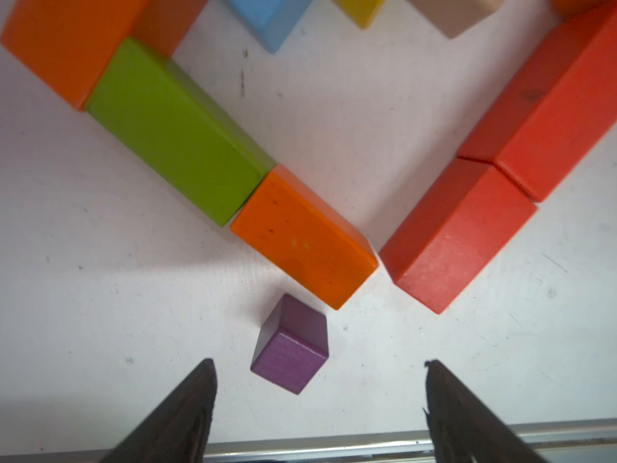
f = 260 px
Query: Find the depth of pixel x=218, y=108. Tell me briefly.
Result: Somewhere near 11.1 cm.
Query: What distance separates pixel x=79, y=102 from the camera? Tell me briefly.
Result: Approximately 9.2 cm.
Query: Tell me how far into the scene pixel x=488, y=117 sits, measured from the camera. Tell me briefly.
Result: Roughly 11.4 cm.
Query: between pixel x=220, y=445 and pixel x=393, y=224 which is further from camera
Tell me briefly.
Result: I think pixel x=220, y=445.
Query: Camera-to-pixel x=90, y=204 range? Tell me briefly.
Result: The camera is 13.5 cm from pixel x=90, y=204.
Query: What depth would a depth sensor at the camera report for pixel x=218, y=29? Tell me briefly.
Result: Close to 10.9 cm.
